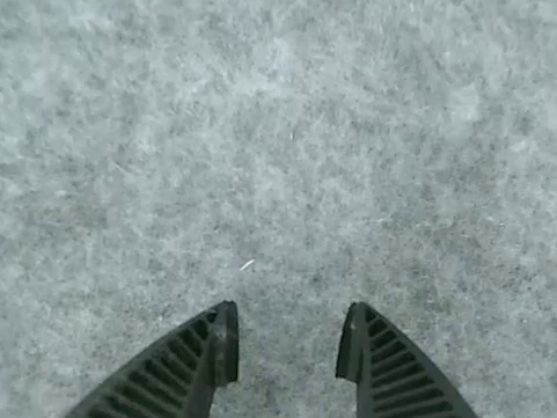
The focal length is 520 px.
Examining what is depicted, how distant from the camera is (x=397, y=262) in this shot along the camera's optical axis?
14.4cm

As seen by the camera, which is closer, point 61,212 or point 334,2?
point 61,212

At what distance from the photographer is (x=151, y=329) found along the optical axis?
0.126 m

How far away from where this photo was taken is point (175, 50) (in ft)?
0.435

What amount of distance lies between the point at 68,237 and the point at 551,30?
14.9 cm

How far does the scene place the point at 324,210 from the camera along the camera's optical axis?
14.0cm

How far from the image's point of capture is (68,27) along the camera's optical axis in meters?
0.127

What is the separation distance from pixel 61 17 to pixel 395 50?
0.086 meters

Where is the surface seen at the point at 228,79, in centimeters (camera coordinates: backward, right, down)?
(-13.6, -1.3, -3.3)

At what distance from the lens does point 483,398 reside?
148 mm

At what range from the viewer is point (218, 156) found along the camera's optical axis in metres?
0.133

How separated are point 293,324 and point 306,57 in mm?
70

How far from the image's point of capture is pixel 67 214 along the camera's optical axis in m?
0.123

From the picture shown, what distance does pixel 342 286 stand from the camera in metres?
0.139

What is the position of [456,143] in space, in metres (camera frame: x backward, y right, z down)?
(-0.151, 0.050, -0.019)

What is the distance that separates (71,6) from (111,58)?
0.59 inches

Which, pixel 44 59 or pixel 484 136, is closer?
pixel 44 59

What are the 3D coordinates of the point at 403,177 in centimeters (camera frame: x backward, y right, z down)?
(-14.6, 3.4, -0.9)

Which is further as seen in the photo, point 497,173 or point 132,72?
point 497,173
